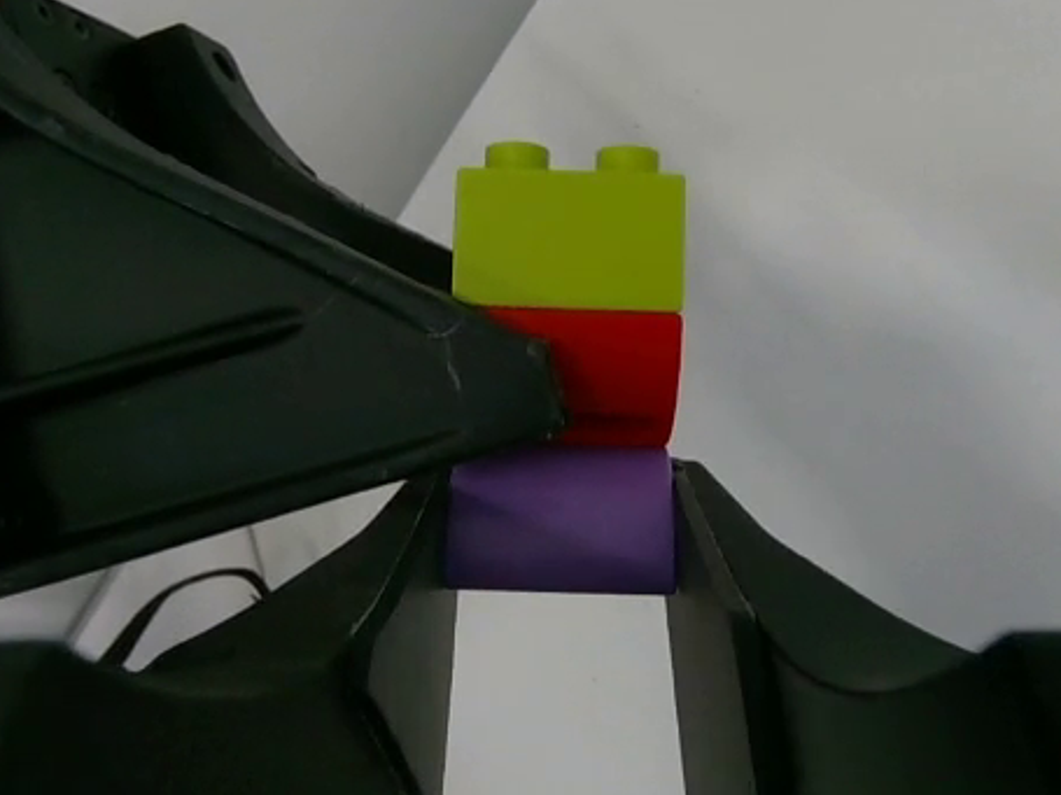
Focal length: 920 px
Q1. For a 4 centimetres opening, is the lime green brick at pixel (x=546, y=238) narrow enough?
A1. yes

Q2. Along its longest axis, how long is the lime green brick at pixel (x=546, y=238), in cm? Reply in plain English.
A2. About 3.2 centimetres, I think.

